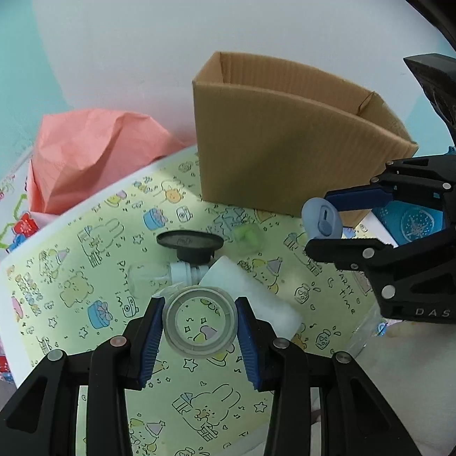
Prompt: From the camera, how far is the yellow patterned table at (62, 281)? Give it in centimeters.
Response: 22.8 cm.

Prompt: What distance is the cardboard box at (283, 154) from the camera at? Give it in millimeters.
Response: 174 mm.

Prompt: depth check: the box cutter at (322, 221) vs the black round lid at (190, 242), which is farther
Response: The black round lid.

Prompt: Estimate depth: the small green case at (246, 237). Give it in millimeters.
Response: 240 mm.

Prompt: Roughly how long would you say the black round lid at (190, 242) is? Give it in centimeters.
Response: 6.0 cm.

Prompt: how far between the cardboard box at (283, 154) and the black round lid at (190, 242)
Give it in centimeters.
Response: 12.4 cm.

